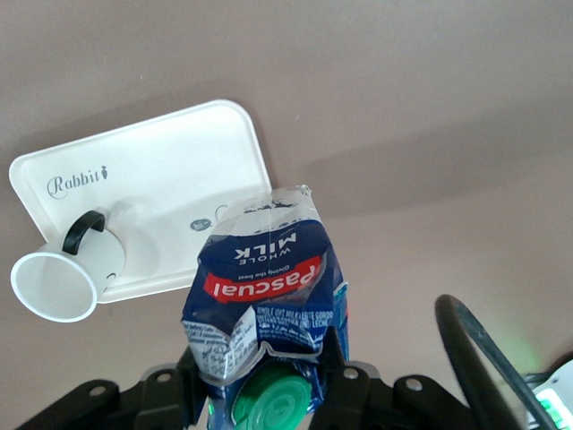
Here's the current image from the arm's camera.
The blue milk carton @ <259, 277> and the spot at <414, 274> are 0.38 meters apart.
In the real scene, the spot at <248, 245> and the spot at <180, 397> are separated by 0.08 meters, point to point.
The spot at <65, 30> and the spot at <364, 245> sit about 0.41 meters from each other.
